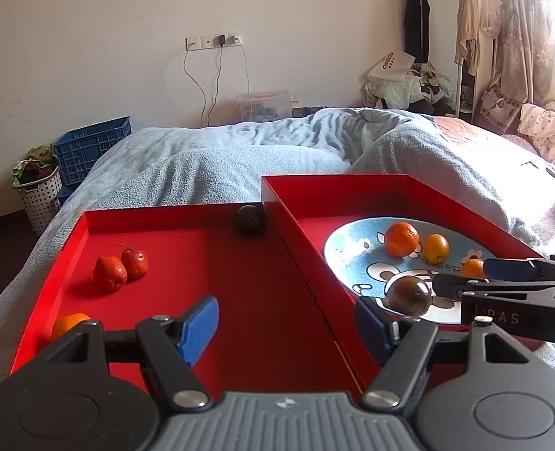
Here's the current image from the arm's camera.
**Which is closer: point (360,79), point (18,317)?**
point (18,317)

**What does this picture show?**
A robot gripper is in front of two red trays, with fruit-like items lying in the left one and on a patterned plate in the right one, and a grey blanket behind them.

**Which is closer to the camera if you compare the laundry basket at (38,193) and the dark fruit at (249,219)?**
the dark fruit

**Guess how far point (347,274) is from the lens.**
325 mm

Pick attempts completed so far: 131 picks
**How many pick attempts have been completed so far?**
131 picks have been completed so far.

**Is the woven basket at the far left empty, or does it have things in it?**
It has things in it.

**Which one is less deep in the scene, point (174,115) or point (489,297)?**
point (489,297)

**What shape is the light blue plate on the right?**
Round, like a disc

